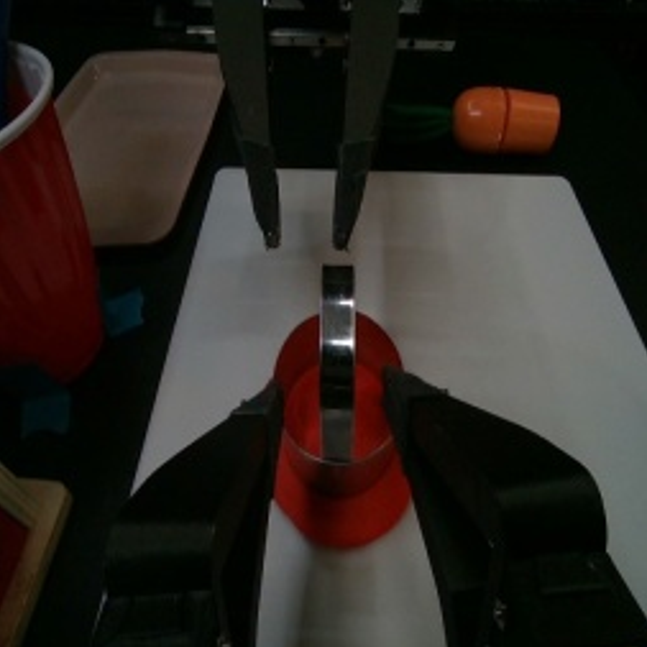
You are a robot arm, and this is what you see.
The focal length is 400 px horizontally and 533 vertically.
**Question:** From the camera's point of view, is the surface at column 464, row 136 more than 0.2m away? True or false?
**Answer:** true

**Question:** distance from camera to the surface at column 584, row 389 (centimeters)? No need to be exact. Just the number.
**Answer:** 20

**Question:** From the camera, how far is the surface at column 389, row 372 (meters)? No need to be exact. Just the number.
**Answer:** 0.14

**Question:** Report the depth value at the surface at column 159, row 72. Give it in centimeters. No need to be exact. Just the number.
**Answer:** 39

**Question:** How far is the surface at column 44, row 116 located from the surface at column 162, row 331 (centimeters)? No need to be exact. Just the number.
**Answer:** 10

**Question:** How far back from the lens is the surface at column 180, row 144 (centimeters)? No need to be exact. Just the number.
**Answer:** 33

